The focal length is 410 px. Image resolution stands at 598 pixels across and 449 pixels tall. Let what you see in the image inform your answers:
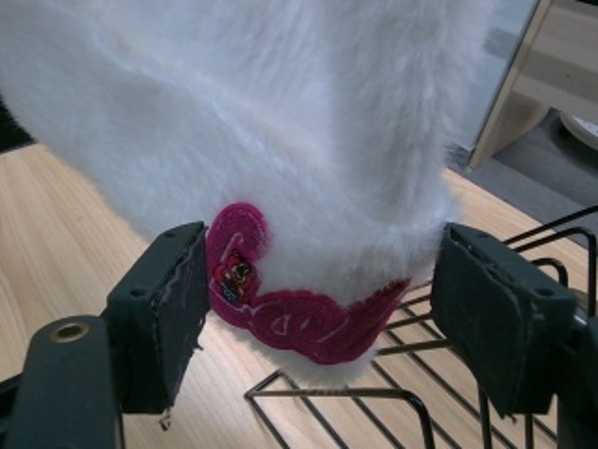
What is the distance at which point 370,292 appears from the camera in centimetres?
11.8

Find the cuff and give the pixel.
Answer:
[266, 113]

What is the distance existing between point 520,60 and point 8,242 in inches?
55.16

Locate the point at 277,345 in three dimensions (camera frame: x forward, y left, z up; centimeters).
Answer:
(13.0, 0.7, -3.9)

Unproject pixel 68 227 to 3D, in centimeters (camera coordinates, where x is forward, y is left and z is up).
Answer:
(40.2, 23.3, -0.3)

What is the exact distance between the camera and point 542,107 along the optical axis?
5.521 feet

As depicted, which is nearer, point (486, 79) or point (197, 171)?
point (197, 171)

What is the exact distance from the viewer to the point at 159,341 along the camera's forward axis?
6.9 centimetres

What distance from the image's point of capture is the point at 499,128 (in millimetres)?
1472

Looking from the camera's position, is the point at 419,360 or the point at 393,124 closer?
the point at 393,124

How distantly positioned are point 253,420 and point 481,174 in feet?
4.72

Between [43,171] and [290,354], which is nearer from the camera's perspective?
[290,354]

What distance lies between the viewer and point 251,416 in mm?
288

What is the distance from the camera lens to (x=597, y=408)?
0.06 metres

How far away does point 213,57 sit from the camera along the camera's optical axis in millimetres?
141

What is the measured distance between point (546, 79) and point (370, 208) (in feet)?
4.62

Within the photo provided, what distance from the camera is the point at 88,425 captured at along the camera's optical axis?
0.05 metres

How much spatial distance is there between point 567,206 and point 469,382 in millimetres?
1346
